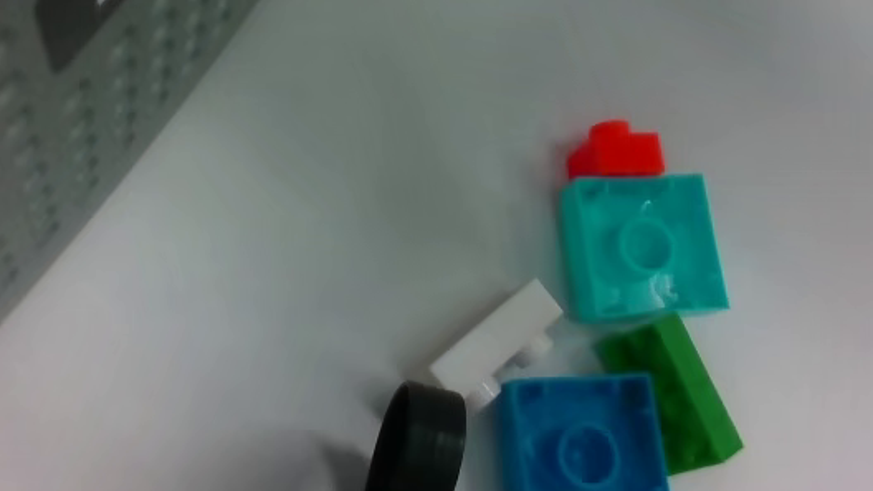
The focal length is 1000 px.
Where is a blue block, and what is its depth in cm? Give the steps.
Location: (584, 465)
Edge pixels: (504, 463), (660, 446)
Size in pixels = √((660 - 504)² + (463 - 446)²) = 157 px
Actual size ≈ 3.3 cm
Distance = focal length × actual size / size in pixels = 1000 × 3.3 / 157 = 21.0 cm
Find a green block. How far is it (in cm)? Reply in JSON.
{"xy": [701, 438], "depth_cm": 21.0}
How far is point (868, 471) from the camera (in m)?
0.23
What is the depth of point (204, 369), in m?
0.20
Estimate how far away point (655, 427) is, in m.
0.21
